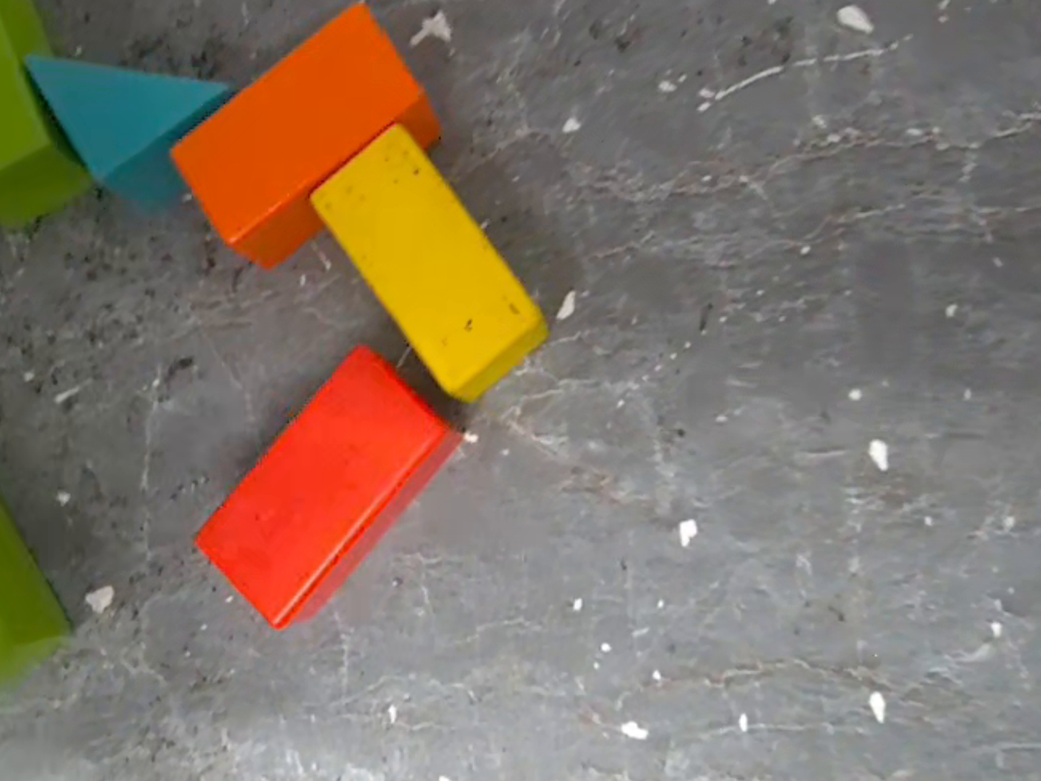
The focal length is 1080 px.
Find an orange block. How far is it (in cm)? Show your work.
Pixel: (292, 130)
Edge pixels: (208, 215), (405, 65)
Apparent size = √((405 − 208)² + (215 − 65)²) = 248 px
Actual size ≈ 5.9 cm
Distance = focal length × actual size / apparent size = 1080 × 5.9 / 248 = 25.7 cm
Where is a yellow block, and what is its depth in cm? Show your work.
Pixel: (399, 222)
Edge pixels: (353, 160), (507, 372)
Apparent size = √((507 − 353)² + (372 − 160)²) = 262 px
Actual size ≈ 6.1 cm
Distance = focal length × actual size / apparent size = 1080 × 6.1 / 262 = 25.1 cm
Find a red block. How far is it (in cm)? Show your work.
Pixel: (368, 443)
Edge pixels: (239, 593), (412, 390)
Apparent size = √((412 − 239)² + (593 − 390)²) = 267 px
Actual size ≈ 6.0 cm
Distance = focal length × actual size / apparent size = 1080 × 6.0 / 267 = 24.3 cm
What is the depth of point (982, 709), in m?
0.26
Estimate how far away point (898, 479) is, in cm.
26.5
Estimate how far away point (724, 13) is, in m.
0.28
